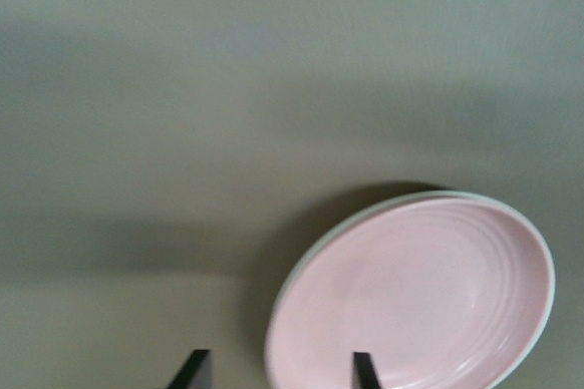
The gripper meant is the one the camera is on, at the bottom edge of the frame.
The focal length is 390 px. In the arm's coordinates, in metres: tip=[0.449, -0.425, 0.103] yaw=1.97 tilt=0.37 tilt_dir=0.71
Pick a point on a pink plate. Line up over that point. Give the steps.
Pink plate: at (432, 283)
Where the gripper would land: (270, 264)
Gap right in the picture ≈ 0.108 m
Gap up in the picture ≈ -0.016 m
Picture right, in the arm's axes = (cos(yaw), sin(yaw)) = (cos(1.97), sin(1.97)) = (-0.389, 0.921)
Picture up, in the arm's axes = (-sin(yaw), cos(yaw)) = (-0.921, -0.389)
Move = gap right · picture right + gap up · picture up = 0.108 · (-0.389, 0.921) + (-0.016) · (-0.921, -0.389) = (-0.027, 0.106) m
New position = tip + move = (0.449, -0.425) + (-0.027, 0.106) = (0.422, -0.319) m
Length of the move = √((-0.027)² + 0.106²) = 0.109 m
Lined up already (within 0.02 m)? 0.109 ≥ 0.02, so no
